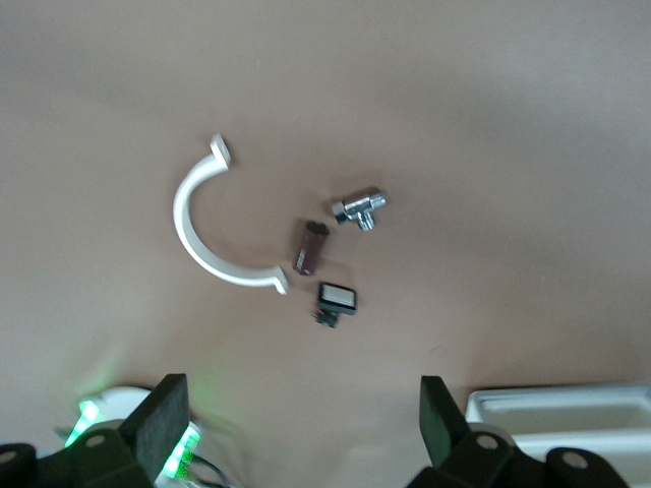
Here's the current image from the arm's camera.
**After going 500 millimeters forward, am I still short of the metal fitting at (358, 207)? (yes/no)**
no

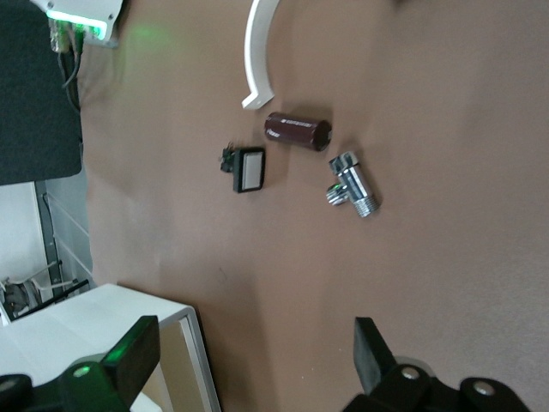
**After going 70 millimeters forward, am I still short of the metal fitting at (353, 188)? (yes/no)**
yes

